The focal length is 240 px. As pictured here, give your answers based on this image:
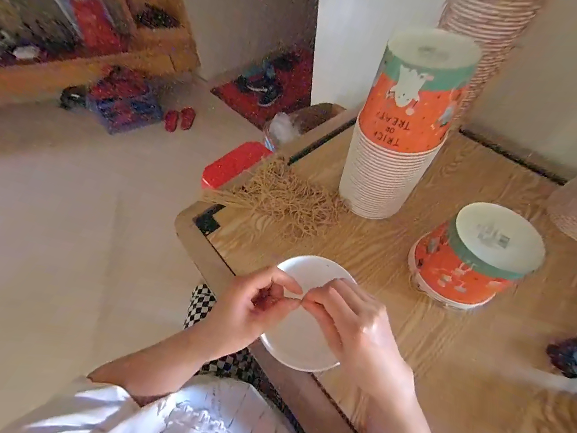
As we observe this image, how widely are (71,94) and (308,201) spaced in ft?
1.661

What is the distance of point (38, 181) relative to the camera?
46.1 centimetres

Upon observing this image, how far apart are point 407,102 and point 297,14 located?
0.859m

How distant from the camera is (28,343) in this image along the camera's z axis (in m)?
0.511

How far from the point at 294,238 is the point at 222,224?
0.180 meters

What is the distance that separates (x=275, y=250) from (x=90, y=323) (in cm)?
52.6

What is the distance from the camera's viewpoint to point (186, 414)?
11.29 inches

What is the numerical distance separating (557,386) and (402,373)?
0.412m

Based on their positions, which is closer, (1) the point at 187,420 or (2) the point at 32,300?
(1) the point at 187,420

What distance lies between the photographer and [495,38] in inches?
20.29

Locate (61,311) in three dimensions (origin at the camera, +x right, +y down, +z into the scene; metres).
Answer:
(-0.527, 0.221, 0.567)

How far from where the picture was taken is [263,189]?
0.614m

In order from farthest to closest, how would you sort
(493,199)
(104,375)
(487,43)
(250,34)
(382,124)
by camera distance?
1. (250,34)
2. (493,199)
3. (487,43)
4. (382,124)
5. (104,375)

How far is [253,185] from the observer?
0.624m

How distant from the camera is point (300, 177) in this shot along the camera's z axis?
0.647 meters

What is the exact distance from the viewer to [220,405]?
354 millimetres

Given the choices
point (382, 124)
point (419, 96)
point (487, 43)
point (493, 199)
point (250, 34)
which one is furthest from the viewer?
point (250, 34)

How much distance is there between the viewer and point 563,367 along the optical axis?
0.423 m

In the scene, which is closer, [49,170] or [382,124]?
[382,124]

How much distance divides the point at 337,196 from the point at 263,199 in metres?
0.186

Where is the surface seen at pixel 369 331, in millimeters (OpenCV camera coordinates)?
(76, 108, 229)

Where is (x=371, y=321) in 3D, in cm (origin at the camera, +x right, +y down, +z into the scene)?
(7.9, 10.0, 23.3)

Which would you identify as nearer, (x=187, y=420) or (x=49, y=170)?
(x=187, y=420)
